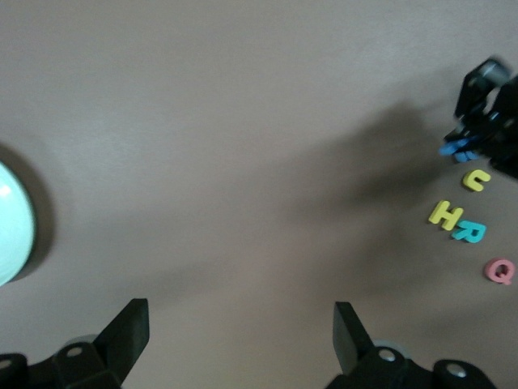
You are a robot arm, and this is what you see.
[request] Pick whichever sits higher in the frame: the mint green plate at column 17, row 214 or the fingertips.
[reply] the mint green plate at column 17, row 214
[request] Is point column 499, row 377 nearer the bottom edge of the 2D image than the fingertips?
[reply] yes
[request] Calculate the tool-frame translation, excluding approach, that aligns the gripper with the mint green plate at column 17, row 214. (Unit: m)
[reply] left 0.298m; up 0.021m
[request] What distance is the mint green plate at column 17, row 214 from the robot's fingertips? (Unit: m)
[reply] approximately 0.378m
